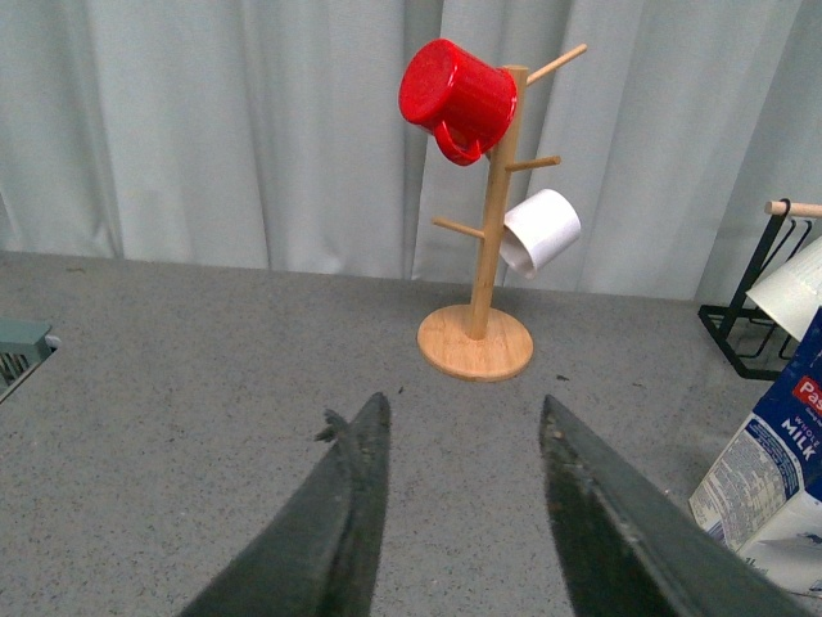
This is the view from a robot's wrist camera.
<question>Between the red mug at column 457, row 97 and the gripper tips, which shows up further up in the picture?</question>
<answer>the red mug at column 457, row 97</answer>
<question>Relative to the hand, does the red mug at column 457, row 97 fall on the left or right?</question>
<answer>right</answer>
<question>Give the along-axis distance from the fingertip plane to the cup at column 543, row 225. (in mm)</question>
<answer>around 402 mm</answer>
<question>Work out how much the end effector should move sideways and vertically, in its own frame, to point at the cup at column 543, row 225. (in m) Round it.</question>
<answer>0.12 m right and 0.10 m down</answer>
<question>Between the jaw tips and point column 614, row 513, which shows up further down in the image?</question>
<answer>point column 614, row 513</answer>
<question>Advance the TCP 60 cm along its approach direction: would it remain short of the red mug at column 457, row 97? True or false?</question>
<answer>false</answer>
